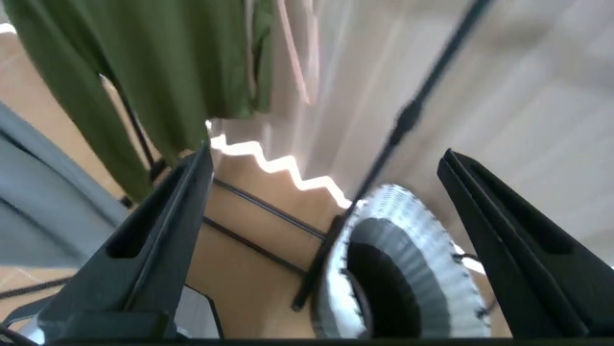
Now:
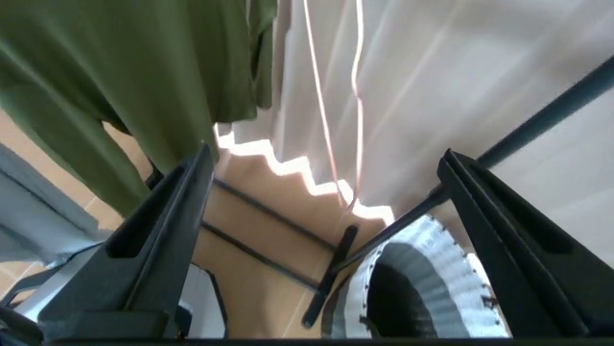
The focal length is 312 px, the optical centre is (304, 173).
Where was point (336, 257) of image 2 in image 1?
[323, 244]
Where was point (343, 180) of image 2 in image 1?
[327, 176]
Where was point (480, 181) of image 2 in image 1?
on the gripper
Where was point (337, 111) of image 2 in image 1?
[315, 101]
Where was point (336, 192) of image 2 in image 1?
[321, 187]
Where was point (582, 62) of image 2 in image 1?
[507, 32]
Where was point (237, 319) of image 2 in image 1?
[230, 305]
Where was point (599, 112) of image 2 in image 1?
[531, 78]
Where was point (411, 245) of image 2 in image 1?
[389, 219]
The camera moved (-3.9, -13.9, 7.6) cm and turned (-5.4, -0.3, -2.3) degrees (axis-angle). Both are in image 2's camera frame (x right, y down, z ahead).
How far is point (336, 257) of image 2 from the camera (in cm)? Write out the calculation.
In image 1: (323, 244)
Lens distortion: small
Without the rotation = (323, 244) rotated by (5.4, 0.3, 2.3) degrees = (322, 214)
Shift in y = 214 - 257 = -43 px
Pixels from centre = 214 - 173 = 41 px
Depth = (focal length × move down - pixels from centre × move ahead) / shift = (312 × (-13.9) - 41 × 7.6) / (-43) = (-4336.8 - 311.6) / (-43) = -4648.4 / (-43) = 108.1 cm
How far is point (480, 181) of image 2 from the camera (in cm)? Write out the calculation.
In image 1: it moves with the camera, so can't triangulate
Depth ≈ 12.5 cm
